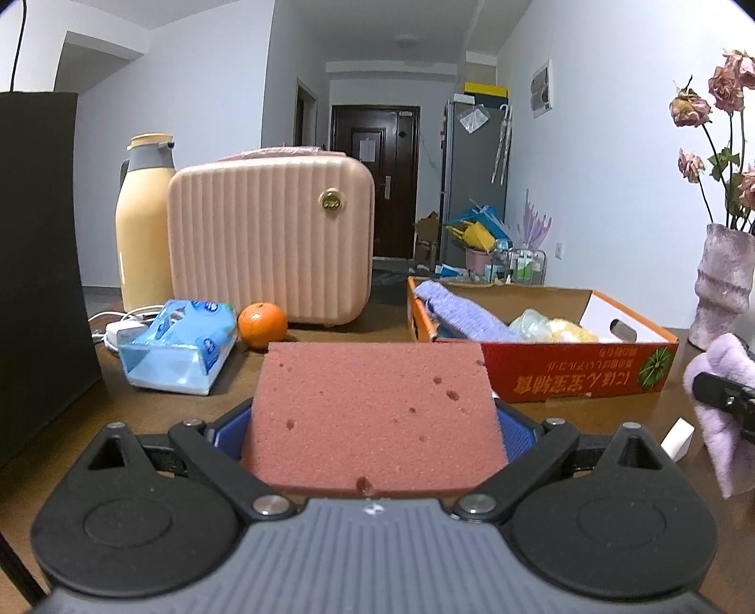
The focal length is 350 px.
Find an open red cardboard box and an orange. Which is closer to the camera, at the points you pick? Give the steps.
Open red cardboard box: pixel (581, 373), depth: about 32.5 cm
Orange: pixel (262, 324), depth: about 41.7 cm
Depths: 32.5 < 41.7
Answer: open red cardboard box
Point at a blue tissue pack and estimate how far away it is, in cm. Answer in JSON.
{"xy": [182, 350], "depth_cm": 30.8}
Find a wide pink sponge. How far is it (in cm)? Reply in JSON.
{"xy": [373, 416], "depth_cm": 12.7}
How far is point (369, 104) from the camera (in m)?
4.219
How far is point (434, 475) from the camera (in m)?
0.109
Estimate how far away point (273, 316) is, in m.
0.428
